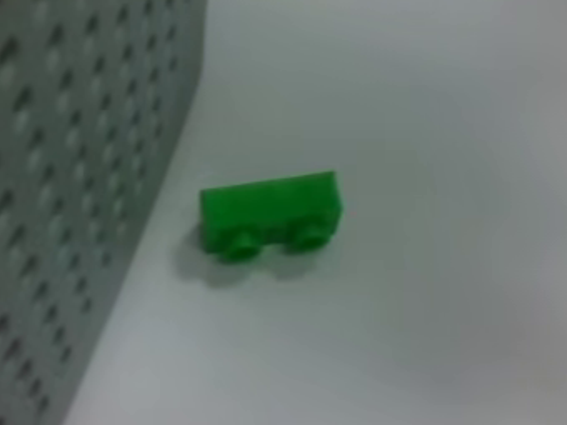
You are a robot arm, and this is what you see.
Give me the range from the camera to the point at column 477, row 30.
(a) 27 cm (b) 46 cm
(a) 27 cm
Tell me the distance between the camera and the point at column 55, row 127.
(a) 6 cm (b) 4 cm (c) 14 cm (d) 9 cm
(c) 14 cm
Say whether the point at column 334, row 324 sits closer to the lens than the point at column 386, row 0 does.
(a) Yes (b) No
(a) Yes
